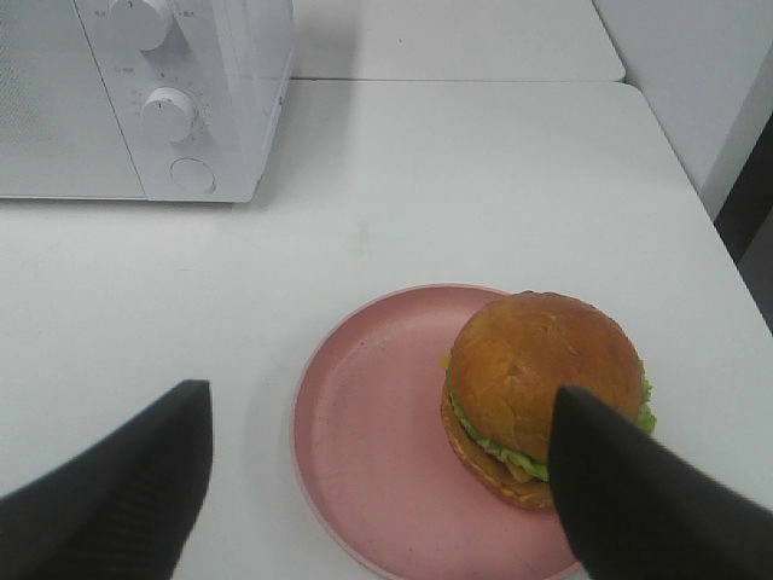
Query: Sweeping the gripper from the image's right edge toward its left edge, which object does it meet first, the timer knob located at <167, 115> or the burger?
Result: The burger.
Query: A robot computes the horizontal offset from the burger to the round button located at <140, 23> in image pixels, with x increasing rightward. Is that offset positive or negative?
Result: Negative.
Query: In a 180-degree rotated copy of this photo, is the gripper to the right of the round button located at <140, 23>?
Result: No.
Query: In normalised coordinates running from -1 at the right edge to +1 at the left edge, is the timer knob's horizontal coordinate negative or positive?
Result: Positive.
